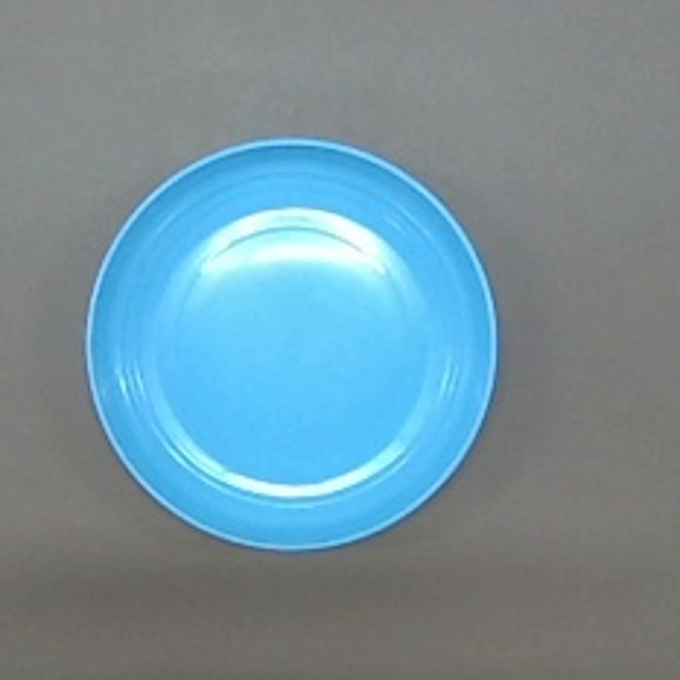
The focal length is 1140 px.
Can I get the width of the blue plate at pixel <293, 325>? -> roughly 196 millimetres
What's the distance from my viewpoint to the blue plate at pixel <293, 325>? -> roughly 560 millimetres
